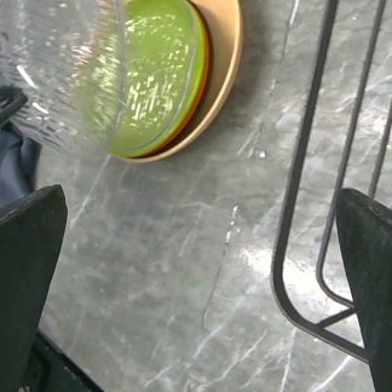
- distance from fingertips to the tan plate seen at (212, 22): 279 mm
